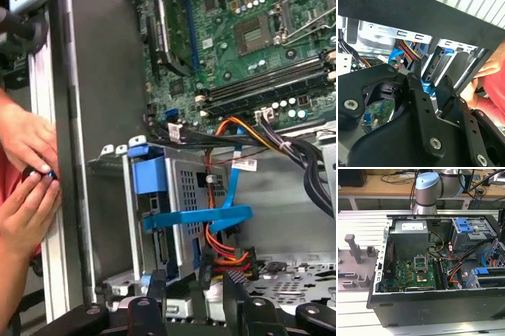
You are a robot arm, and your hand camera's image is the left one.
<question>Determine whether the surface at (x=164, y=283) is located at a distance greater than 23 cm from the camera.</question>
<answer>No</answer>
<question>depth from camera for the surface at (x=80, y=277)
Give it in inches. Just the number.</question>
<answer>9.9</answer>
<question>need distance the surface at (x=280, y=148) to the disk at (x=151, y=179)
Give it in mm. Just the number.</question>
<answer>126</answer>
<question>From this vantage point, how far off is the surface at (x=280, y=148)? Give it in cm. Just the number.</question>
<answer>26.9</answer>
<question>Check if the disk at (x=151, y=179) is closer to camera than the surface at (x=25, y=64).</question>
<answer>Yes</answer>
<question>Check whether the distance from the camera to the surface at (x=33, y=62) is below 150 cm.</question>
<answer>Yes</answer>
